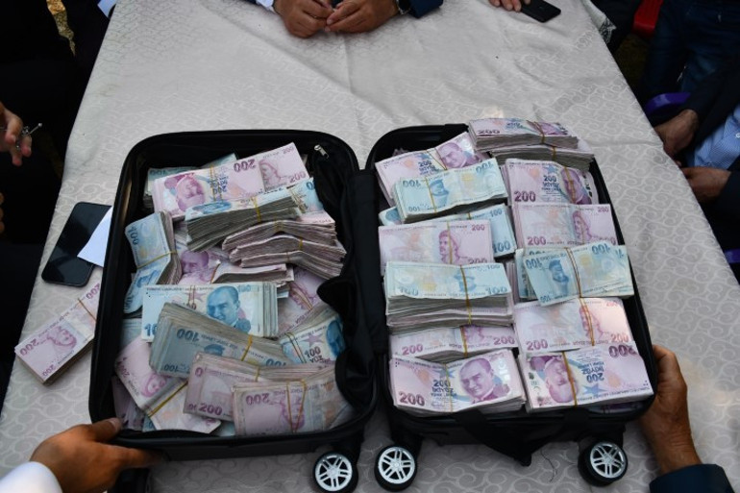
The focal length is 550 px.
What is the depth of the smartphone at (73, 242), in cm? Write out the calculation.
Opposite edges: (100, 203), (61, 285)
Real size across the line of sight ≈ 14.4 cm
Size in pixels = √((100 − 61)² + (285 − 203)²) = 91 px
Depth = focal length × real size ÷ size in pixels = 550 × 14.4 ÷ 91 = 87.0 cm
